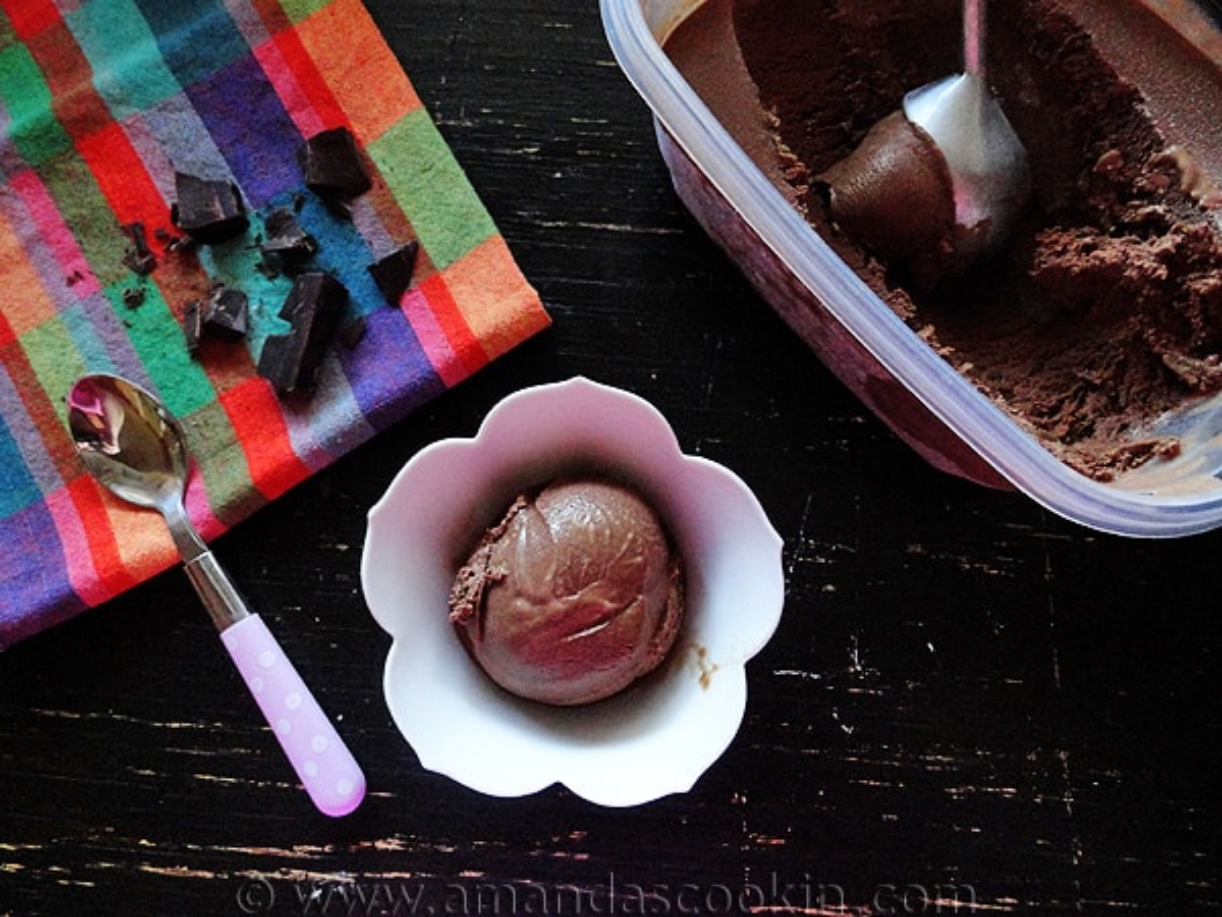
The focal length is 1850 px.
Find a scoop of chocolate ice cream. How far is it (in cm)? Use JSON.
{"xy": [571, 594], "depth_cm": 48.7}
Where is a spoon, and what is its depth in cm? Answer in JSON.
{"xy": [161, 486], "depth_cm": 53.3}
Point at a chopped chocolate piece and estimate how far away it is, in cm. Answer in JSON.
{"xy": [304, 335], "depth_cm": 52.8}
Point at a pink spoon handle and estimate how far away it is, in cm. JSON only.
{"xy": [296, 718], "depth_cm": 51.4}
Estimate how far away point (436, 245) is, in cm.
54.3
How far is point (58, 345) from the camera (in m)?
0.54
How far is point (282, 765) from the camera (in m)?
0.53
